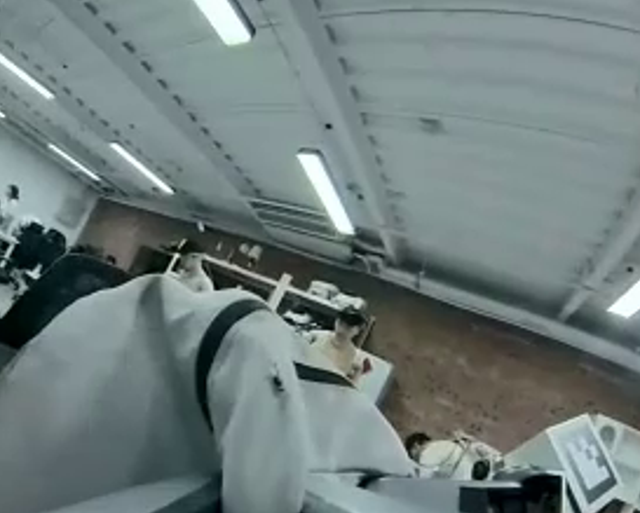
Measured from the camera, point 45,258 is 12.3 ft away.
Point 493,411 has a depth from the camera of 11.2 ft.
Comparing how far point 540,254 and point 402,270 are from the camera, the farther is point 402,270.
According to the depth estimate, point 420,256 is 14.2 ft from the camera.
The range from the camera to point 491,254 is 11.8 ft.
